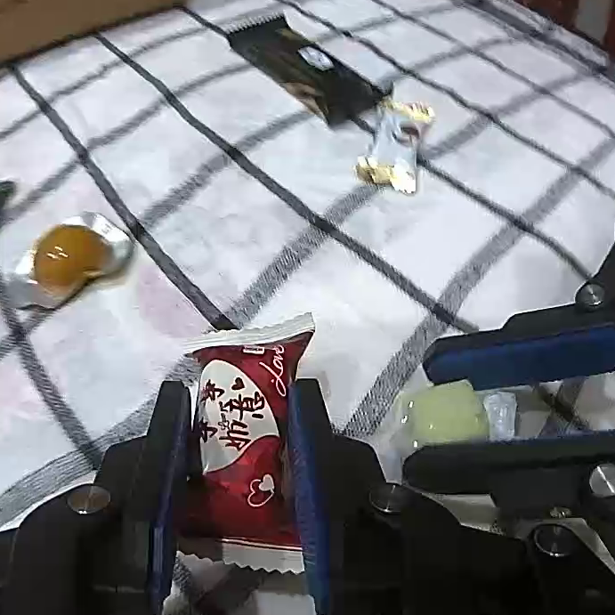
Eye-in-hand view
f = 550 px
1. is the small amber sweet less than 4.4 cm across
(A) Yes
(B) No
(A)
2. Should the small amber sweet be slid right or left to be centred horizontally, assuming the camera doesn't move?
(A) left
(B) right
(B)
